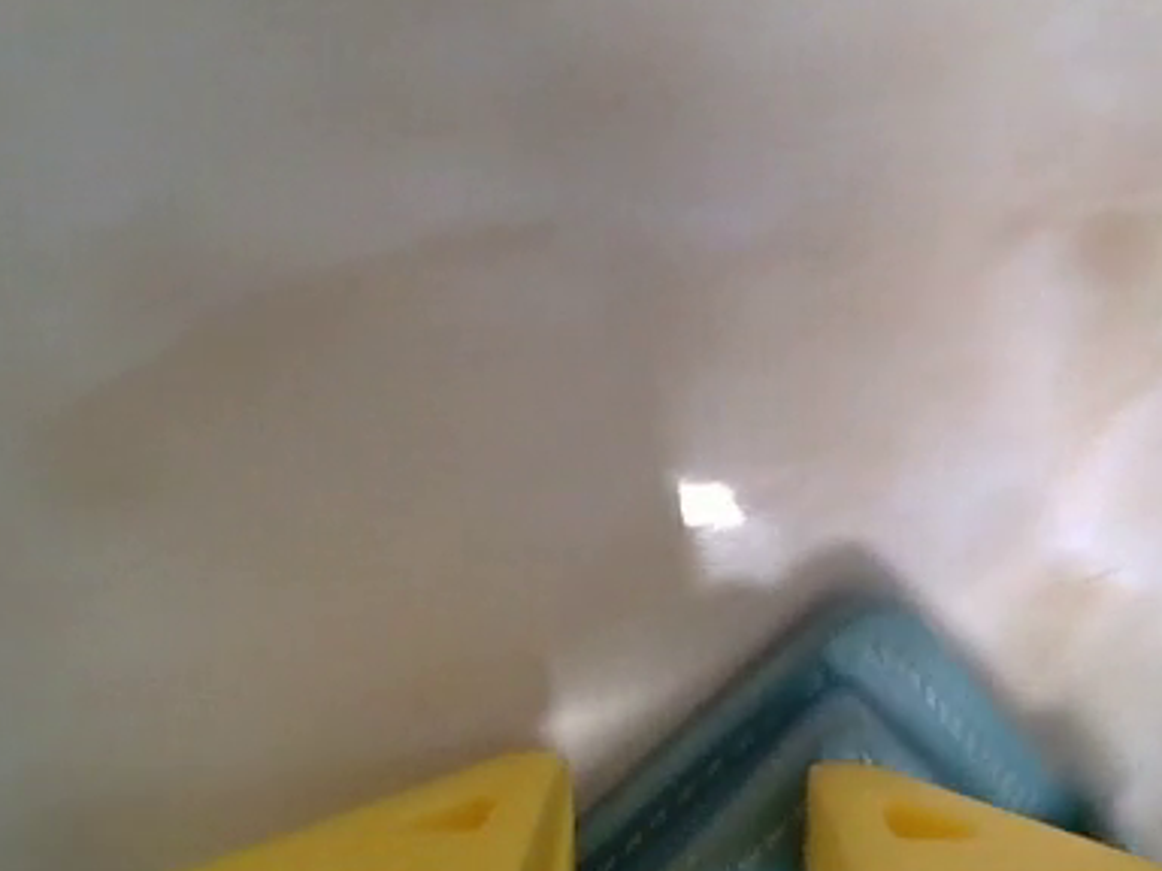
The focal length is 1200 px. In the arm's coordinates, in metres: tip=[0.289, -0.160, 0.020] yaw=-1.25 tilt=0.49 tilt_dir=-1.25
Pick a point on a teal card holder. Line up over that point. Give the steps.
Teal card holder: at (885, 691)
Where the gripper would land: (675, 792)
Gap right in the image ≈ 0.021 m
Gap up in the image ≈ 0.000 m
Image right, in the arm's axes = (cos(yaw), sin(yaw)) = (cos(-1.25), sin(-1.25)) = (0.315, -0.949)
Image up, in the arm's axes = (-sin(yaw), cos(yaw)) = (0.949, 0.315)
Move = gap right * image right + gap up * image up = 0.021 * (0.315, -0.949) + 0.000 * (0.949, 0.315) = (0.007, -0.020) m
Target = tip + move = (0.289, -0.160) + (0.007, -0.020) = (0.296, -0.180) m
Distance to move = sqrt(0.007^2 + (-0.020)^2) = 0.021 m
Lined up before the move (within 0.02 m)? 0.021 >= 0.02, so no
